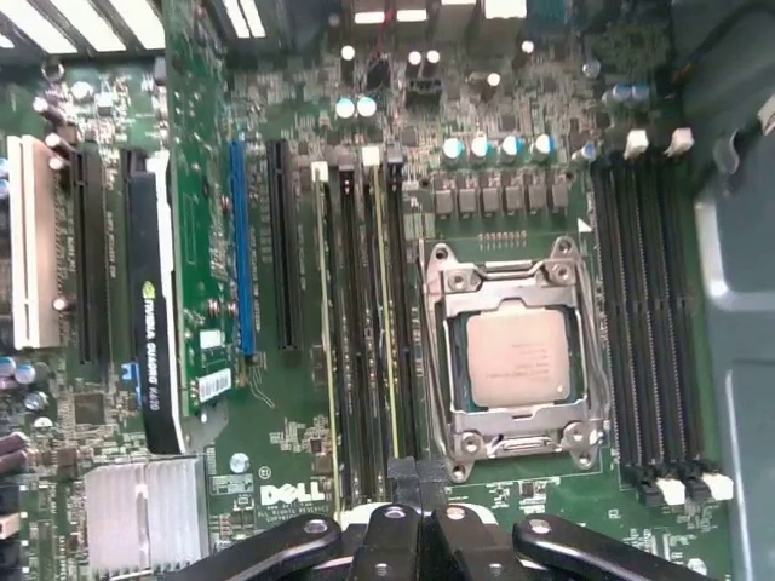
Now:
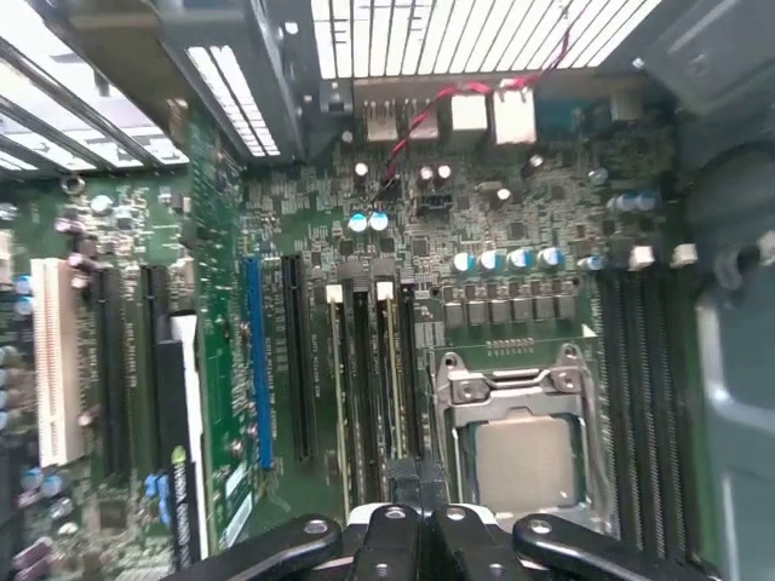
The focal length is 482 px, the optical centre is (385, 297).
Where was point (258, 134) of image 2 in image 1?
[241, 0]
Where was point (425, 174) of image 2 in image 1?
[414, 60]
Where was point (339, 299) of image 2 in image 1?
[325, 178]
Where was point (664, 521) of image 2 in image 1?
[664, 420]
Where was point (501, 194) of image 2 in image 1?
[492, 79]
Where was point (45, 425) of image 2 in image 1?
[19, 307]
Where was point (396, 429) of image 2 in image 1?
[385, 321]
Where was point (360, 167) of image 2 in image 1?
[346, 50]
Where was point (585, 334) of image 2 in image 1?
[580, 229]
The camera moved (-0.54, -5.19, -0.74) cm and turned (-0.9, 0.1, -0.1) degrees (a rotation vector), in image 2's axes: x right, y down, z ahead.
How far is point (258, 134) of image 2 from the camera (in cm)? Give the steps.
Same point in image 1: (241, 0)
Lens distortion: small
Corrected for the turn = (241, 0) rotated by (0.9, -0.1, 0.1) degrees = (239, -11)
Shift in y = -11 - 134 = -145 px
Pixels from centre = -11 - 297 = -308 px
Depth = (focal length × move down - pixels from centre × move ahead) / shift = (482 × (-5.19) - (-308) × (-0.74)) / (-145) = (-2501.58 - 227.92) / (-145) = -2729.5 / (-145) = 18.8 cm
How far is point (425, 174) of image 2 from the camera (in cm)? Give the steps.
Same point in image 1: (414, 60)
Lens distortion: small
Corrected for the turn = (414, 60) rotated by (0.9, -0.1, 0.1) degrees = (414, 51)
Shift in y = 51 - 174 = -123 px
Pixels from centre = 51 - 297 = -246 px
Depth = (focal length × move down - pixels from centre × move ahead) / shift = (482 × (-5.19) - (-246) × (-0.74)) / (-123) = (-2501.58 - 182.04) / (-123) = -2683.62 / (-123) = 21.8 cm
